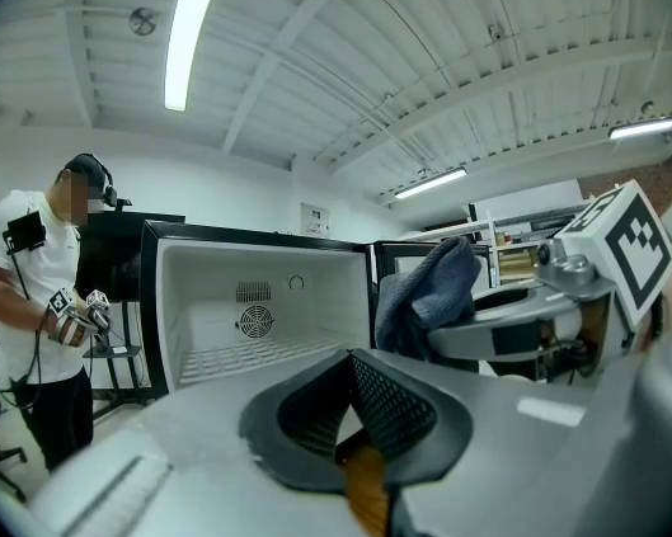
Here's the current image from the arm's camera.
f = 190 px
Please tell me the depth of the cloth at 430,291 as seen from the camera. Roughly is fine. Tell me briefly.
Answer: 0.1 meters, roughly.
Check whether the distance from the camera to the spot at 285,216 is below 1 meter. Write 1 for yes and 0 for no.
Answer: 0
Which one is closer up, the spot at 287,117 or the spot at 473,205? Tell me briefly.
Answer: The spot at 287,117, I think.
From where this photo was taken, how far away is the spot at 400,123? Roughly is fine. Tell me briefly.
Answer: Somewhere near 1.8 meters.
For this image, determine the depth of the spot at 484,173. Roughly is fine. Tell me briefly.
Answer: Somewhere near 2.4 meters.
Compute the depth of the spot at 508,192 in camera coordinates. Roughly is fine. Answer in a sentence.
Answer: I'd estimate 2.6 meters.
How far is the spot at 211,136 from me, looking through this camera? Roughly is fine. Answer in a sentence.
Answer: That's 1.8 meters.
